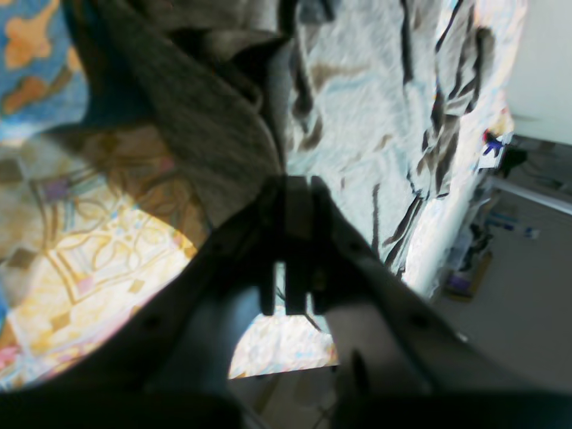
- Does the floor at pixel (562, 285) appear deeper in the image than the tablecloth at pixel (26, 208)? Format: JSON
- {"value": true}
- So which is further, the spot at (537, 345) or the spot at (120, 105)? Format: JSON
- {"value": "spot at (537, 345)"}
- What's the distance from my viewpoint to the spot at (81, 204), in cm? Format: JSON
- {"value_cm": 12.8}
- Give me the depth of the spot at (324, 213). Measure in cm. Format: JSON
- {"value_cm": 10.0}
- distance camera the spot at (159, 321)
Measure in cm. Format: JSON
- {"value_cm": 6.3}
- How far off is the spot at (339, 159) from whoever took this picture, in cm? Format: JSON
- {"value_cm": 28.7}
